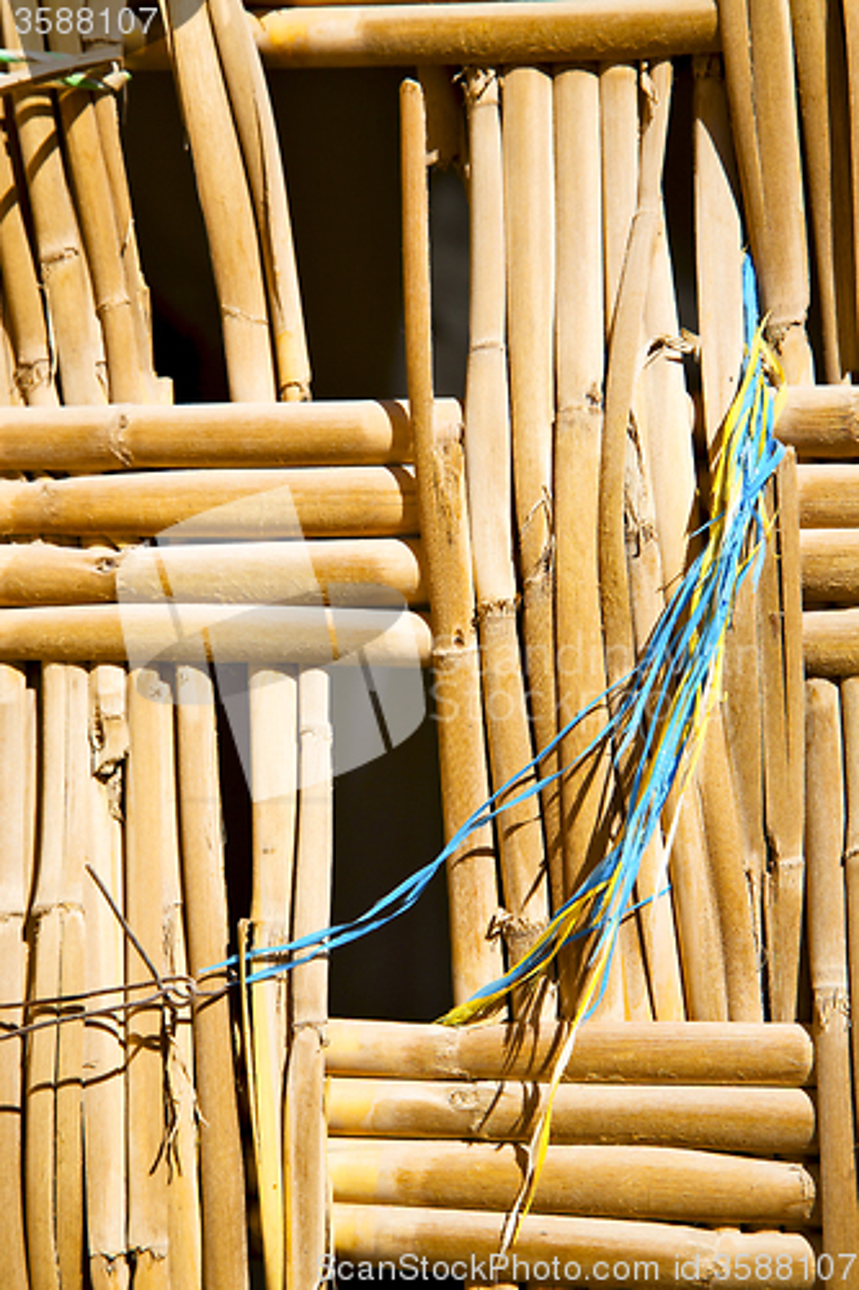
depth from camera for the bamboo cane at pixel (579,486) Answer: about 576 millimetres
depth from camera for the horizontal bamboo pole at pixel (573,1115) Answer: about 562 millimetres
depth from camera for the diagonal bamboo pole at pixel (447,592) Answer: about 575 millimetres
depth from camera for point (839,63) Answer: about 588 millimetres
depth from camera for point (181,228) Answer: about 667 millimetres
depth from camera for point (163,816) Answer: about 586 millimetres
